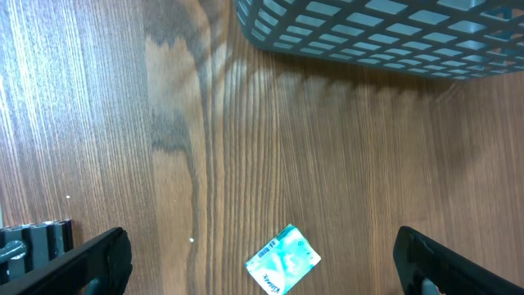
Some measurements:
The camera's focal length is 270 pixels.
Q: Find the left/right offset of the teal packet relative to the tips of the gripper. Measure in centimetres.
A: 2.8 right
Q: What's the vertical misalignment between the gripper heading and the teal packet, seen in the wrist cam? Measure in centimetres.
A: 17.8 down
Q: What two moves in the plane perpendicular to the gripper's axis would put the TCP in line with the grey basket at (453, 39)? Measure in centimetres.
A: 15.9 right; 5.7 up
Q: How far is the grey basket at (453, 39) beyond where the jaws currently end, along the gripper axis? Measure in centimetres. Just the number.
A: 16.6
